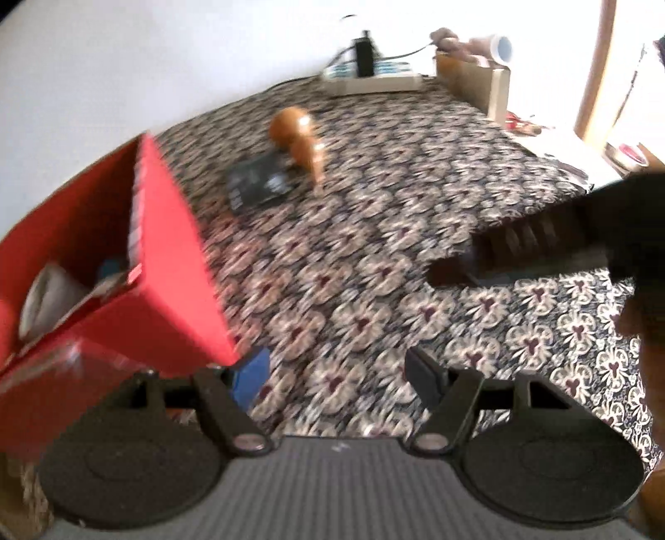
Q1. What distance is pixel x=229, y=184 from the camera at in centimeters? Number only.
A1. 31.7

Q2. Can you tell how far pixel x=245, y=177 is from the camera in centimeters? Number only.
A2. 31.9

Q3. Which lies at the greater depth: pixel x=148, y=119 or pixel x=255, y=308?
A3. pixel x=148, y=119

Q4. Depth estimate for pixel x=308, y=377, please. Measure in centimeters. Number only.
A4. 20.8

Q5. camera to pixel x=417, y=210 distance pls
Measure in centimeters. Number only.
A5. 28.9

